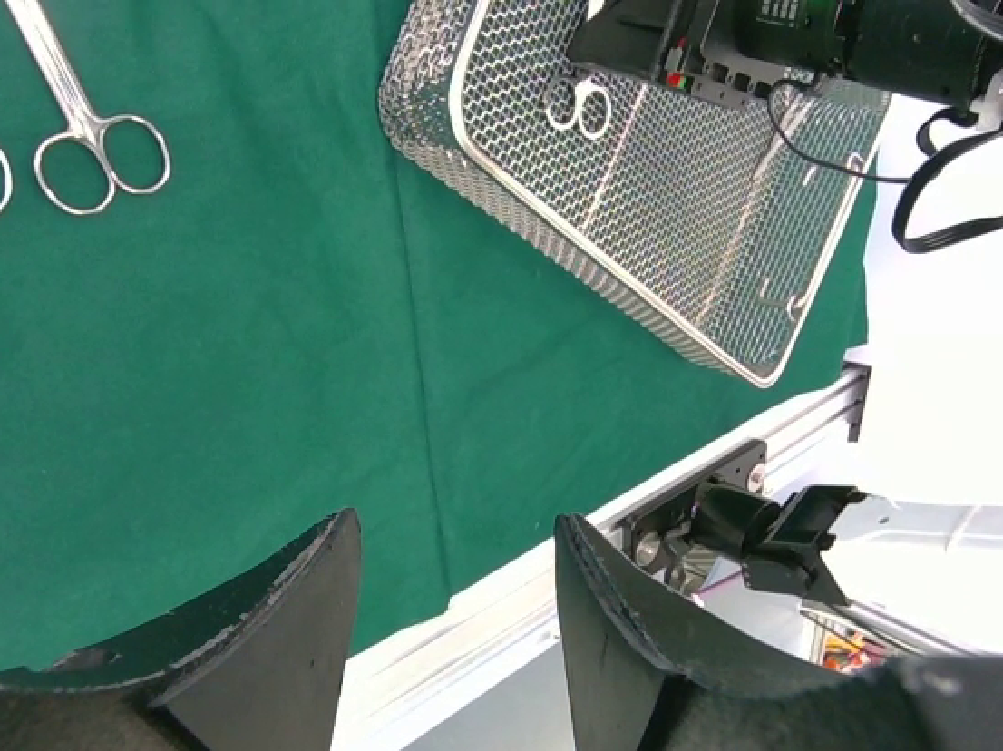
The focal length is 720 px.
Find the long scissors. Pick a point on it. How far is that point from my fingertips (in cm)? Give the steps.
Where the fingertips would meet: at (460, 526), depth ≈ 14.9 cm
Long scissors: at (586, 91), depth ≈ 40.8 cm
Ahead = object depth - fingertip depth = 40.8 - 14.9 = 25.9 cm
Right of the fingertips ≈ 6.4 cm
Down from the fingertips ≈ -22.0 cm
Straight-line distance = √(ahead² + right² + down²) = √(25.9² + 6.4² + (-22.0)²) = 34.6 cm
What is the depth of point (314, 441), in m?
0.36
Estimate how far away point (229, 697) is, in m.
0.07
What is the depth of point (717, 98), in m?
0.34
